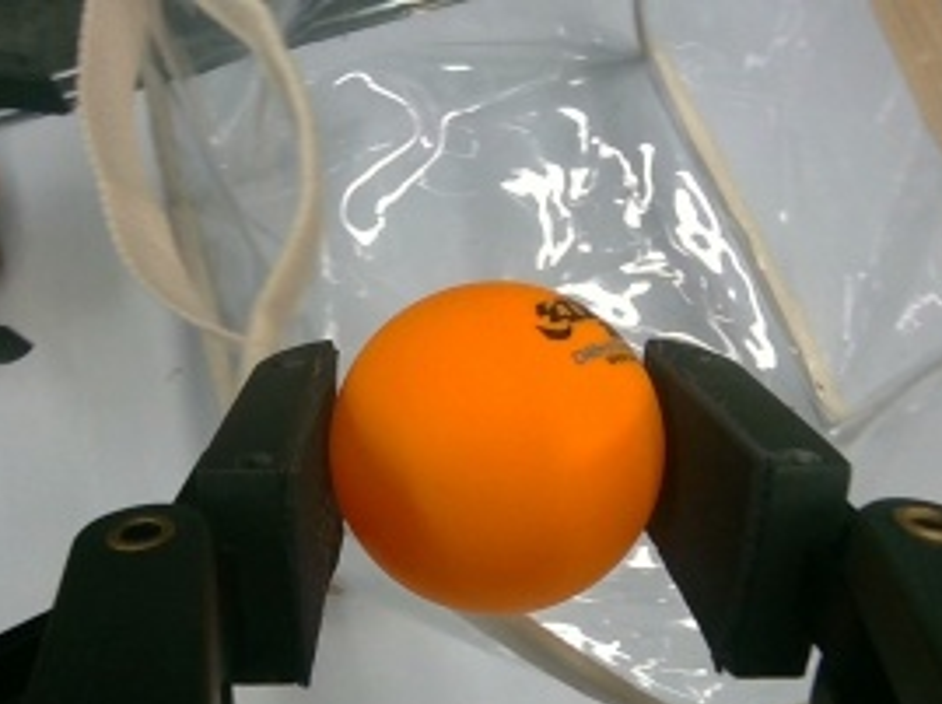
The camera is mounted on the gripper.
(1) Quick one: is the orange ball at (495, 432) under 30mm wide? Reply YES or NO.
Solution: NO
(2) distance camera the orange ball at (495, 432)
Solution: 89mm
